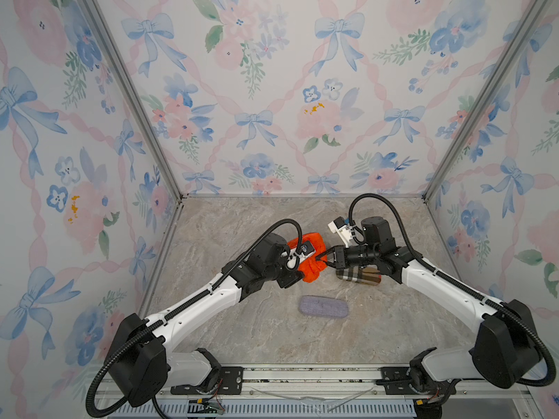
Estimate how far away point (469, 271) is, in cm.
99.5
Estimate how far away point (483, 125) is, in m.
0.924
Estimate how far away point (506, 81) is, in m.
0.828
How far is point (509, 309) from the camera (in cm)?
43.8
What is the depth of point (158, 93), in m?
0.903
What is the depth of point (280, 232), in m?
1.107
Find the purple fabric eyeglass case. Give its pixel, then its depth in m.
(320, 306), 0.865 m
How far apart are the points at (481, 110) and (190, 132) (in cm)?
106.2
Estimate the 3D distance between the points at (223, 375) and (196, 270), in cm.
38.4
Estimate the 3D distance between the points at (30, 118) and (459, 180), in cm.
132.9
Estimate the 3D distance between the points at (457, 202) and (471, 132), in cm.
26.9
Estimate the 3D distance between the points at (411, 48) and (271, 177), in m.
0.684
